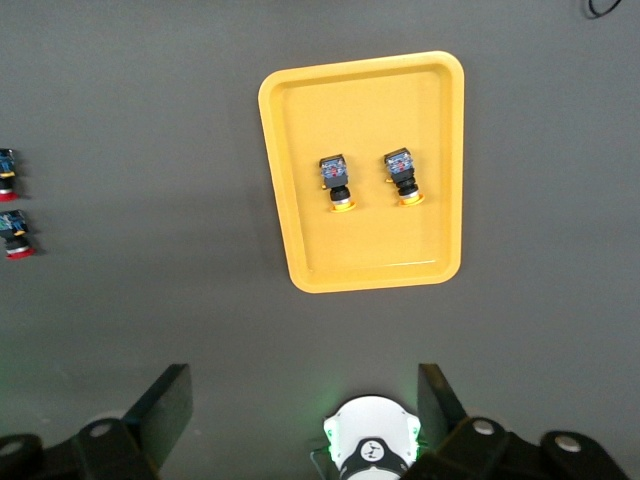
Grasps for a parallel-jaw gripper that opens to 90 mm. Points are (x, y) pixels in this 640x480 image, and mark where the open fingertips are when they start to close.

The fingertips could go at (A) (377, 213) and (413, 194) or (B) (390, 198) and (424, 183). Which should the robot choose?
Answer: B

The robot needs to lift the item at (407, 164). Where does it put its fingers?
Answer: [[385, 182], [420, 168]]

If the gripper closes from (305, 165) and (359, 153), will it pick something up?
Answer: Yes

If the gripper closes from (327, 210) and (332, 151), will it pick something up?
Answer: Yes

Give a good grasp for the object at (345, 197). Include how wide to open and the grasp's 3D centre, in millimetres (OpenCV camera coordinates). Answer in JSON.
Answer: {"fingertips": [[316, 186], [355, 177]], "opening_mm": 59, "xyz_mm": [20, -87, 571]}

